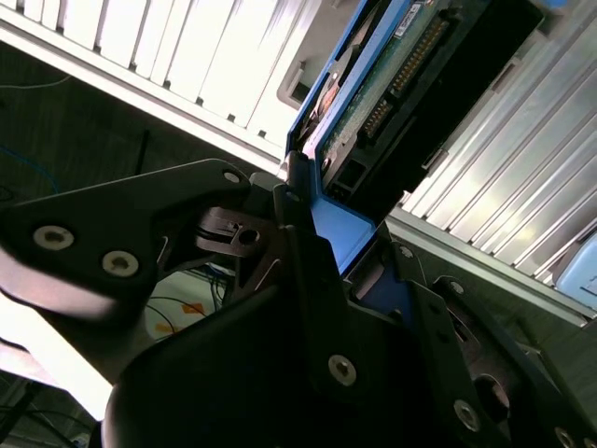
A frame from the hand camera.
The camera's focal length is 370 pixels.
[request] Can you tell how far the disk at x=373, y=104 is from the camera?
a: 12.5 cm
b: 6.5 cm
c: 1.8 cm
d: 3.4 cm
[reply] a
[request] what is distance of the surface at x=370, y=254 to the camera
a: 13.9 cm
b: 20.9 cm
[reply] a
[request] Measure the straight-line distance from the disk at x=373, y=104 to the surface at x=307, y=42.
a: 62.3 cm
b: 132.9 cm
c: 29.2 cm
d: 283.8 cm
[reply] c
